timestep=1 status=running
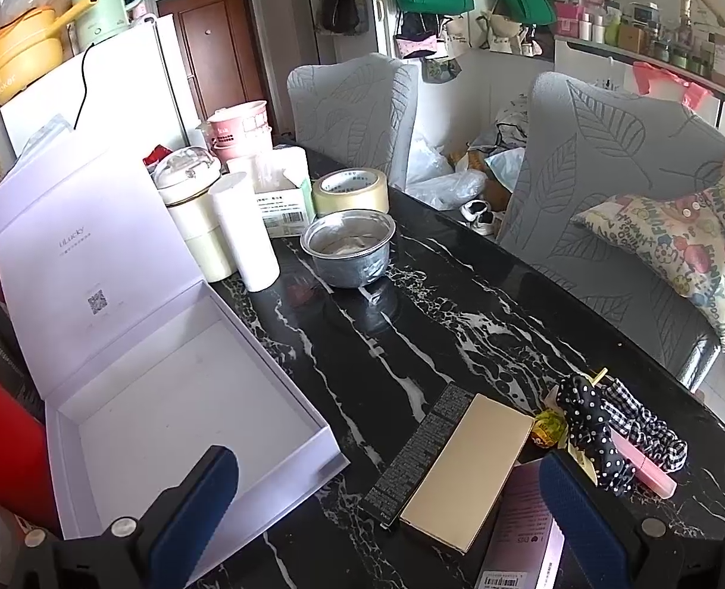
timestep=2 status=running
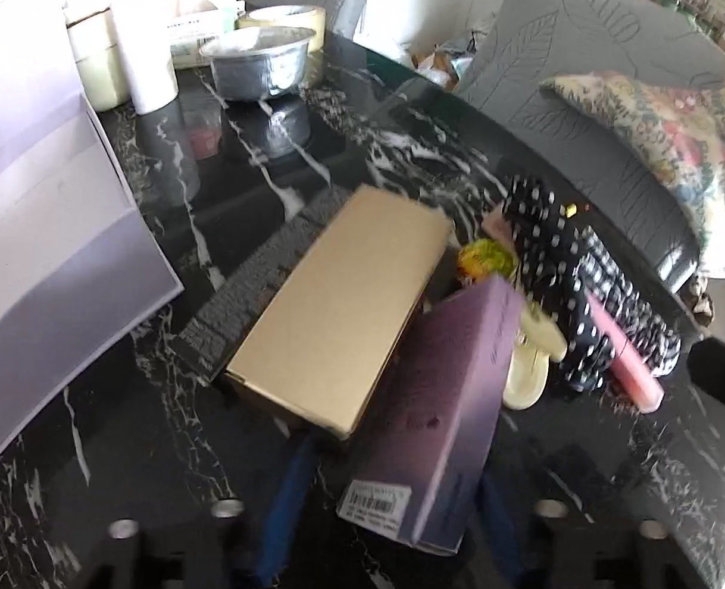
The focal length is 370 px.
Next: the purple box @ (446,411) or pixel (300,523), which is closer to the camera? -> The purple box @ (446,411)
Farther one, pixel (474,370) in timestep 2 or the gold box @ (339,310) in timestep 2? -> The gold box @ (339,310) in timestep 2
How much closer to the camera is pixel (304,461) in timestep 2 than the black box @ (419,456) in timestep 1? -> 11.9 centimeters
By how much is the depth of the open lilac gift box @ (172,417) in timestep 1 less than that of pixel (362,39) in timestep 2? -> 129.1 centimeters
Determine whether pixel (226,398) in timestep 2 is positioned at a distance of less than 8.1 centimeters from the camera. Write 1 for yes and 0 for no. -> 0
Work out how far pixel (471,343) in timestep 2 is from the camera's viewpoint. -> 10.3 centimeters
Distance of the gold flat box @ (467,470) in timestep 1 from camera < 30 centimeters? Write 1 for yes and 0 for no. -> 1
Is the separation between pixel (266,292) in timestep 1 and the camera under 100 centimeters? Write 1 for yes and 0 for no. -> 1
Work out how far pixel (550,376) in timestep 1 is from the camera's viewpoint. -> 27.3 centimeters
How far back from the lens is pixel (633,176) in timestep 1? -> 38.2 centimeters
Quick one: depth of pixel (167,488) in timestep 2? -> 11.6 centimeters
